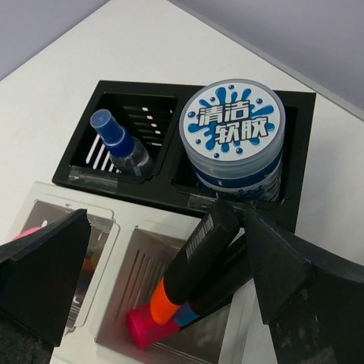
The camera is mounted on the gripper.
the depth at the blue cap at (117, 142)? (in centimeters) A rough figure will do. I'd estimate 24 centimeters.
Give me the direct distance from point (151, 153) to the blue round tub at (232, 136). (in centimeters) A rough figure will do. About 18 centimeters apart.
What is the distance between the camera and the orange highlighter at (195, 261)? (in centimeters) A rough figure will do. It's about 17 centimeters away.
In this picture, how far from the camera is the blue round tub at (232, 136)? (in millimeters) 174 millimeters or so.
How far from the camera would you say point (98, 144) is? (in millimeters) Maybe 273 millimeters.
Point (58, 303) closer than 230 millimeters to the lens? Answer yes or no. Yes
